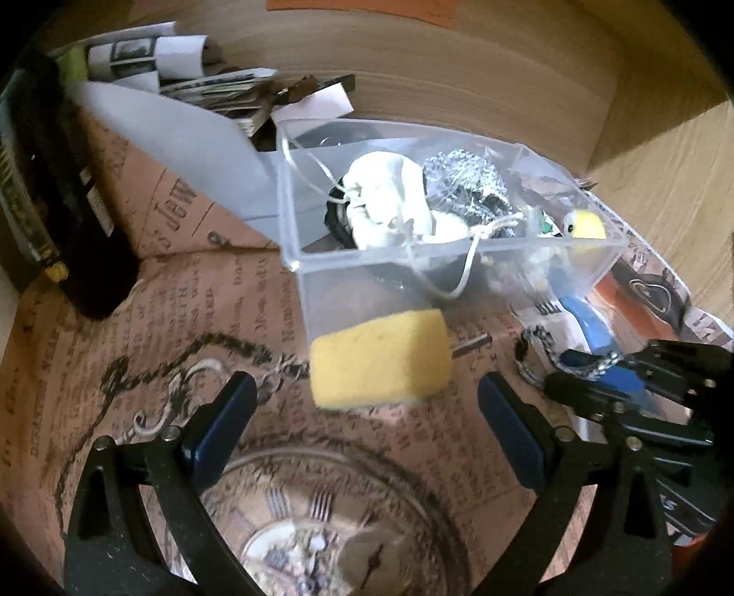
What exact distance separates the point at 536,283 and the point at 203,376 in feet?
0.678

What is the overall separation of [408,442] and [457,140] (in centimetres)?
26.2

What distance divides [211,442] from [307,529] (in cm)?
6.1

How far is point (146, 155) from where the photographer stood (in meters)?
0.115

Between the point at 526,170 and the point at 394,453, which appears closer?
the point at 394,453

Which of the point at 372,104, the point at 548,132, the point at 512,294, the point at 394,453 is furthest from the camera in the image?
the point at 548,132

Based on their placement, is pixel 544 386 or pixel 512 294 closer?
pixel 544 386

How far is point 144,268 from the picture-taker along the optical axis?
16.9 cm

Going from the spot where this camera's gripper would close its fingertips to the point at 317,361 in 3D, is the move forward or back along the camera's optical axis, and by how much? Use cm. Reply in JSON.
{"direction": "back", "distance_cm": 1.8}

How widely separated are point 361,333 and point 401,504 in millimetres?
80

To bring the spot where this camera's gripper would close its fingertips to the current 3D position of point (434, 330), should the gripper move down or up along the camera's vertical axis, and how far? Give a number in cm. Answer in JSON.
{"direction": "up", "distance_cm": 1.9}

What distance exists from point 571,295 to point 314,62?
1.152 feet

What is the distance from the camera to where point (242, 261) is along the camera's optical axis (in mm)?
180

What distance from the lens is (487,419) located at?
0.096 meters

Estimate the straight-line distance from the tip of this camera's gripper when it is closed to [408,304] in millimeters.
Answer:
37

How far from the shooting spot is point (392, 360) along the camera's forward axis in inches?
4.57

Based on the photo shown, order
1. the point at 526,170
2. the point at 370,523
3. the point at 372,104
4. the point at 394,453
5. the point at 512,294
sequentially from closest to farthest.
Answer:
the point at 370,523 → the point at 394,453 → the point at 512,294 → the point at 526,170 → the point at 372,104

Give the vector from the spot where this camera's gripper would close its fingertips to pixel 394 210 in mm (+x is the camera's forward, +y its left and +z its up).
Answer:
(5, -14, 78)

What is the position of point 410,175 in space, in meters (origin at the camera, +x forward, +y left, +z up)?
(0.157, -0.026, 0.072)

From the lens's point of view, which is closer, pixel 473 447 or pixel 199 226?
pixel 473 447

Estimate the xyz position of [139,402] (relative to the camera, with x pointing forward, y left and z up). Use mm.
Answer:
(108, 123, -58)

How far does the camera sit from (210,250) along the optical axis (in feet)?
0.562

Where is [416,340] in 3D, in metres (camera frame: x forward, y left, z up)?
(0.122, -0.022, -0.019)

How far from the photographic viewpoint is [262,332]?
15.2 cm

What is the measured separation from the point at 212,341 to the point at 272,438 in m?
0.066

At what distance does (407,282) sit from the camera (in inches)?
4.54

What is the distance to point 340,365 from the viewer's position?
112 mm
